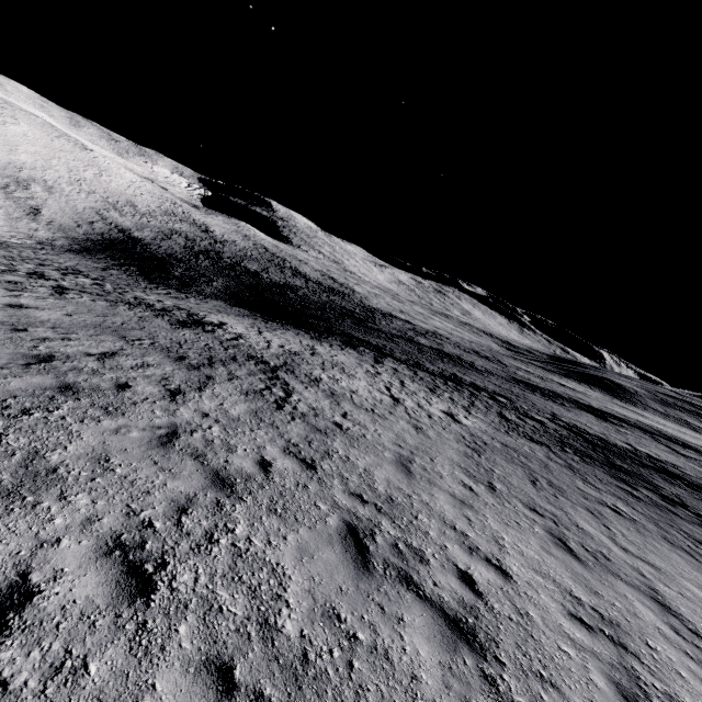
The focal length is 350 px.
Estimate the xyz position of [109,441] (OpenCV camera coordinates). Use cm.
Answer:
(-412, 154, 598)

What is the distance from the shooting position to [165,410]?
7824 millimetres

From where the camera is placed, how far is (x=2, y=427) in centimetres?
538

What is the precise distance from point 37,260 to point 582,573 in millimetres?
46976

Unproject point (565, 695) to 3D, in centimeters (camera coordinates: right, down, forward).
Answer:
(262, 421, 428)

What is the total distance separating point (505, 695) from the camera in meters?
3.99

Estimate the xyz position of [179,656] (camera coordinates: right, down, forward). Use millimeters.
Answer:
(-1561, 2778, 3191)

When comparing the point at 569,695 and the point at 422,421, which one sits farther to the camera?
the point at 422,421

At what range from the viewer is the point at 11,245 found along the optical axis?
4066 cm

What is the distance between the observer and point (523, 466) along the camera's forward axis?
44.6 feet

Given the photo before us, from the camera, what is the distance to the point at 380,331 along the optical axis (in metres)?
51.3

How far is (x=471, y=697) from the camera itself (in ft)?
12.6

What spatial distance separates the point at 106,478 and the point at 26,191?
8512 centimetres

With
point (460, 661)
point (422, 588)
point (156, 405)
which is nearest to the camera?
point (460, 661)

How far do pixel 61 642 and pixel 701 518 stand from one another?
2043 cm

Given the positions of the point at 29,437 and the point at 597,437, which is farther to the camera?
the point at 597,437

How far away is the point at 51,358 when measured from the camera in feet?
27.9

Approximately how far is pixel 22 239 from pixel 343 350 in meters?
49.7

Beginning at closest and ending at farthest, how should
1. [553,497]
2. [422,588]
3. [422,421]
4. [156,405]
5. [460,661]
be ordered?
[460,661]
[422,588]
[156,405]
[553,497]
[422,421]

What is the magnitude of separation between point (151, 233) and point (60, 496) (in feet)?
282

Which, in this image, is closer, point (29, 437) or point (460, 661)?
point (460, 661)

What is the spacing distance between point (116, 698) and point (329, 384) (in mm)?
13227

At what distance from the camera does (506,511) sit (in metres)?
9.04
